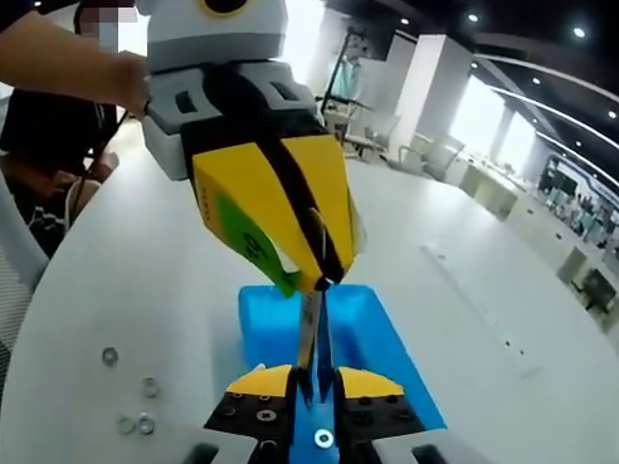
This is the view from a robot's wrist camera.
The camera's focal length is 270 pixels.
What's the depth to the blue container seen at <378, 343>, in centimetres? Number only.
21.2

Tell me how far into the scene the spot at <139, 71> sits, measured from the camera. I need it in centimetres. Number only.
14.5

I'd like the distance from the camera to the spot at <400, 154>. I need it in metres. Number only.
2.700

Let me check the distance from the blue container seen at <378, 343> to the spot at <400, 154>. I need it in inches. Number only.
111.2

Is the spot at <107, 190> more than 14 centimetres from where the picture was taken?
yes

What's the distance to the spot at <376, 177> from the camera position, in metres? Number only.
0.751

